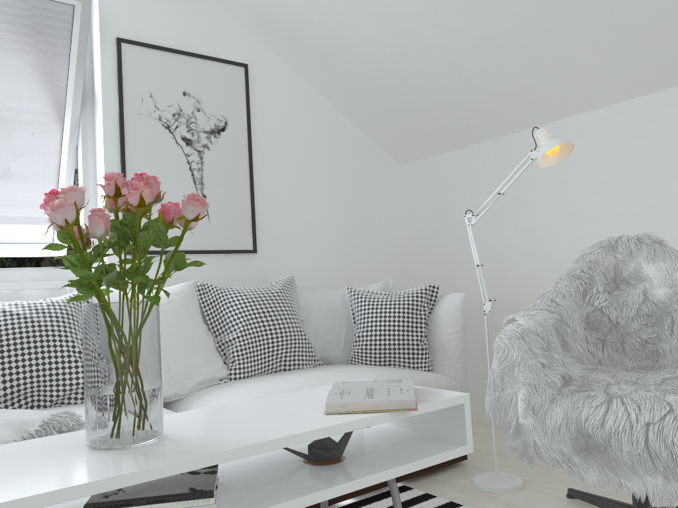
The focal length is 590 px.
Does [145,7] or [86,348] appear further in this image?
[145,7]

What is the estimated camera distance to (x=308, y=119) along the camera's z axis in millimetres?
3551

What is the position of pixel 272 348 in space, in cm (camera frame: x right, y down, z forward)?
(-29, 41, 257)

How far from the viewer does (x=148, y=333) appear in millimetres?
1275

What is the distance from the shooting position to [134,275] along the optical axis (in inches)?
48.7

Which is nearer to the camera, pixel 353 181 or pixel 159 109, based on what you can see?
pixel 159 109

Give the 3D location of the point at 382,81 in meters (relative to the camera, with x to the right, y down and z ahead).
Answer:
(0.24, -0.97, 3.30)

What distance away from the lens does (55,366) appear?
2.10 meters

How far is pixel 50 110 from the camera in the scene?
112 inches

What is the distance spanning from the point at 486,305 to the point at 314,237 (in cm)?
139

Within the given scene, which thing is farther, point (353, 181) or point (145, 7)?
point (353, 181)

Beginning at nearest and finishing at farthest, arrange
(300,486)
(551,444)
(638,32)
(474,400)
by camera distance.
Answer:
(300,486) < (551,444) < (638,32) < (474,400)

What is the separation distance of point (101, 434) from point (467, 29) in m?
2.36

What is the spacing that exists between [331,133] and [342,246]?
704 millimetres

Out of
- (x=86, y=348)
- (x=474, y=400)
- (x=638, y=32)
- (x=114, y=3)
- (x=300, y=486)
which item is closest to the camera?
(x=86, y=348)

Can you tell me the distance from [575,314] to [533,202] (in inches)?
44.9

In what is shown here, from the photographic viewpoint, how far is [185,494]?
1.22 meters

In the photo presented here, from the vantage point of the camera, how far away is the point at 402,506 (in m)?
2.18

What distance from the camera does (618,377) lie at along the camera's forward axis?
1.88m

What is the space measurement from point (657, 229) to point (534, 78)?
911 mm

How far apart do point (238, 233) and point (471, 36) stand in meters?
1.55

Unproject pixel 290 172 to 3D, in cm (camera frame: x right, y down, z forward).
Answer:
(-28, -48, 345)

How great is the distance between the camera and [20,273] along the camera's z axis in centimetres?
268
